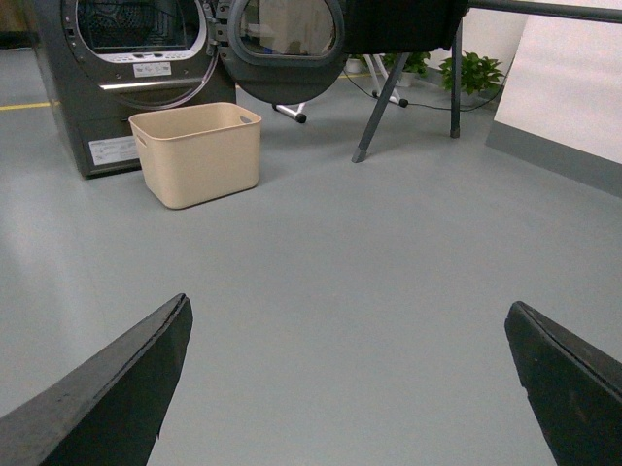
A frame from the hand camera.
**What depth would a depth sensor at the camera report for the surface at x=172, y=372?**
About 90 millimeters

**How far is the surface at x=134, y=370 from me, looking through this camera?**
About 74 millimeters

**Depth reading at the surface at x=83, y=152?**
About 1224 millimeters

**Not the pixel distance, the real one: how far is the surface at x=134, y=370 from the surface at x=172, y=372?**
About 18 millimeters

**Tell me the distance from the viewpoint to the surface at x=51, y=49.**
About 1067 millimeters

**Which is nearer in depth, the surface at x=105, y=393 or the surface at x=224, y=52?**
The surface at x=105, y=393

